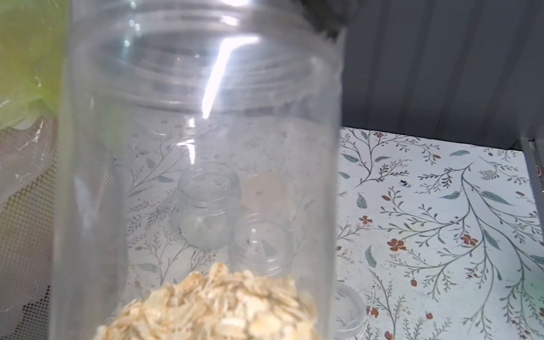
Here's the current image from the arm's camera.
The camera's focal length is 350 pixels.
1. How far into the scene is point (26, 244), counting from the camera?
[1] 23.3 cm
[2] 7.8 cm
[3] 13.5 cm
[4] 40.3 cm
[1] 23.3 cm
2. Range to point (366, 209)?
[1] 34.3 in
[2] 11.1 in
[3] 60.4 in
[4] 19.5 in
[4] 19.5 in
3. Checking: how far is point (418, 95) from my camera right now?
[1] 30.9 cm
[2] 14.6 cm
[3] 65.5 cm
[3] 65.5 cm
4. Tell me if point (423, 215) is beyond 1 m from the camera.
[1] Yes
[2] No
[2] No
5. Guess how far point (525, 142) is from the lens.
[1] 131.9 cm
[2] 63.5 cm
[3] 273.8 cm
[2] 63.5 cm
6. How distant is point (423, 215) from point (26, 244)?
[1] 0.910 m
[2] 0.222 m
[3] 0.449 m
[3] 0.449 m
